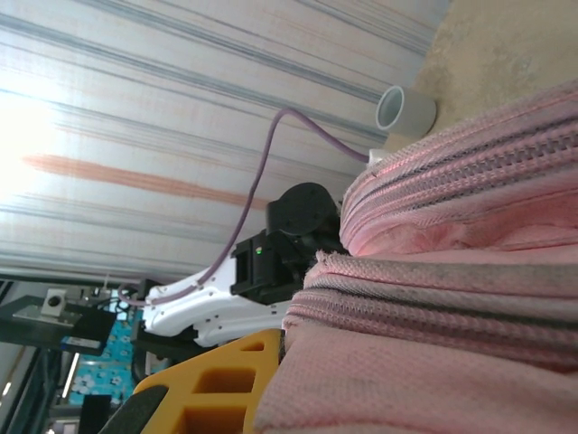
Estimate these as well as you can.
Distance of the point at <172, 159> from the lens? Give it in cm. About 71.9cm
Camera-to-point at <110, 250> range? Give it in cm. About 79.6cm
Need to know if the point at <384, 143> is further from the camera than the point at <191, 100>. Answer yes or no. Yes
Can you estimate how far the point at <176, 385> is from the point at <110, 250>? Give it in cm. About 82.6cm
